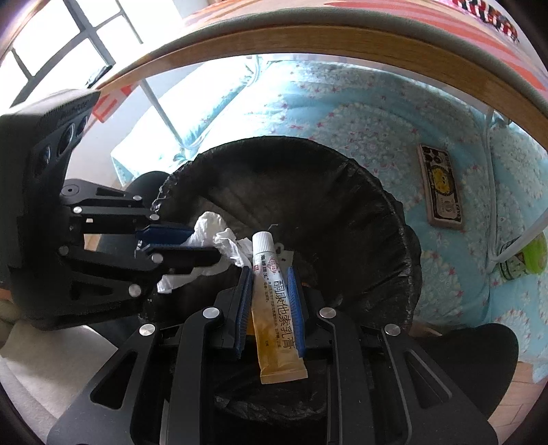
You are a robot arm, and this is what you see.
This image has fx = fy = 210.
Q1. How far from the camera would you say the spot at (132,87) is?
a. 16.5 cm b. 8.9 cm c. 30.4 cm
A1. c. 30.4 cm

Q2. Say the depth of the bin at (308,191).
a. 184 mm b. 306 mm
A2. a. 184 mm

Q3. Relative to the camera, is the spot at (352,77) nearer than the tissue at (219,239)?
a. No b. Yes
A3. a. No

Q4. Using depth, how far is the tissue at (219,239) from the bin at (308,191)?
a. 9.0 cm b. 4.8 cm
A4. a. 9.0 cm

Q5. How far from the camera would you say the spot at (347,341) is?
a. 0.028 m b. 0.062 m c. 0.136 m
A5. b. 0.062 m

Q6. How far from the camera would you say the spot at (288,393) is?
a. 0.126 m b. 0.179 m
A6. a. 0.126 m

